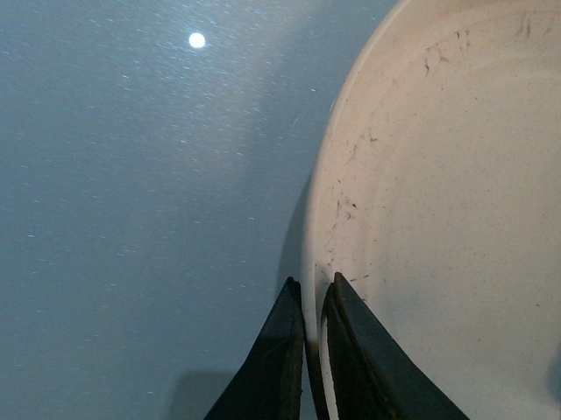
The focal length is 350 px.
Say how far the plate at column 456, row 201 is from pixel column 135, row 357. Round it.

12cm

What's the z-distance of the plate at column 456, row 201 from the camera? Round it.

12cm

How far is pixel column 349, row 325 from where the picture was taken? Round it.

8cm

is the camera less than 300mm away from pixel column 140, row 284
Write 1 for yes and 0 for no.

1

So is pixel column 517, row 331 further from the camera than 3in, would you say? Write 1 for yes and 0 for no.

1

